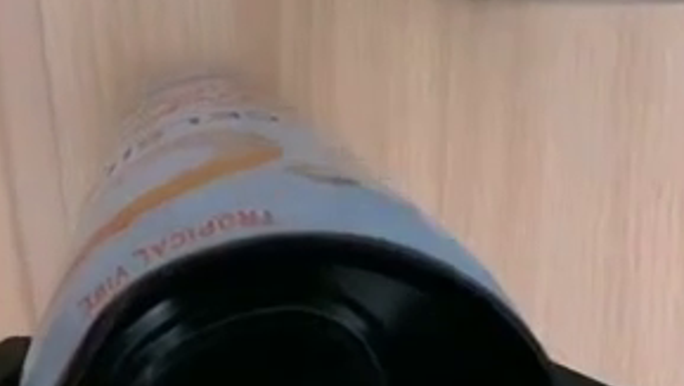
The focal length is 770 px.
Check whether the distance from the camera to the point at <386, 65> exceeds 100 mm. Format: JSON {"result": true}
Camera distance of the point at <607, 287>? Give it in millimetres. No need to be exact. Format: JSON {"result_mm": 260}
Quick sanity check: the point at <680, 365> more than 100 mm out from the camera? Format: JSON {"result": true}
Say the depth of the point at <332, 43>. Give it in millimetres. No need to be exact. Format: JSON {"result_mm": 222}
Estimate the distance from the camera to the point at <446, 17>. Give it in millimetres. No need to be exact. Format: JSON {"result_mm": 228}
